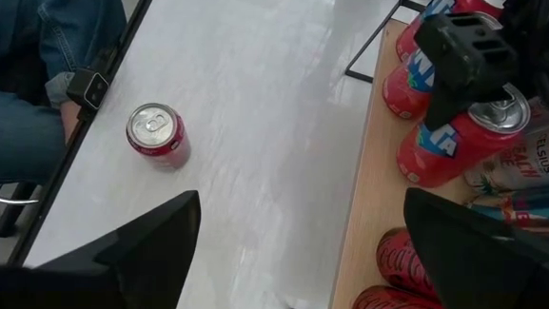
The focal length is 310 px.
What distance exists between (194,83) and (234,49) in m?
0.095

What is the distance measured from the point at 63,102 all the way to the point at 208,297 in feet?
1.472

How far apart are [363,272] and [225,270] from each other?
0.690 feet

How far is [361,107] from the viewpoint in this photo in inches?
21.75

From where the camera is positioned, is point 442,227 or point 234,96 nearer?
point 442,227

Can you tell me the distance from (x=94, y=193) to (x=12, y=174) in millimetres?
242

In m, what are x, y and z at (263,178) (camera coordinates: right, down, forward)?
(-0.018, 0.038, 0.493)

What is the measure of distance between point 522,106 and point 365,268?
8.31 inches

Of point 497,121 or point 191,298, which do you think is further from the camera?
point 191,298

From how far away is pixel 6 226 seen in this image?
40.31 inches

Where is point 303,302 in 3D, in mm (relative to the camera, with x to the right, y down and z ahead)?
(43, 222, 457)

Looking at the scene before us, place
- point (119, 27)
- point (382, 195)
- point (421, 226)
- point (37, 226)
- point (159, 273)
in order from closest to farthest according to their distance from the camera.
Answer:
point (159, 273), point (421, 226), point (382, 195), point (37, 226), point (119, 27)

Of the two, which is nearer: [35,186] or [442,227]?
[442,227]

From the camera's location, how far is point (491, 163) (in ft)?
1.119

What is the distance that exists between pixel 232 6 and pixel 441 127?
446 mm

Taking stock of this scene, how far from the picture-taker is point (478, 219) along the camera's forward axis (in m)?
0.086

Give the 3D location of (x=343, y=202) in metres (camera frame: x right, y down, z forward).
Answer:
(0.112, 0.078, 0.505)

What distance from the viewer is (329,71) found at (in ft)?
1.838

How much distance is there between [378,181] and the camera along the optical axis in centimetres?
35.8

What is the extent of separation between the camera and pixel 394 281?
0.310 m

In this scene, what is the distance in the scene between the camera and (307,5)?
590mm

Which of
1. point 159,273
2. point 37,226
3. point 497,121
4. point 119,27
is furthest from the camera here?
point 119,27

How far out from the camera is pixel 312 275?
469mm
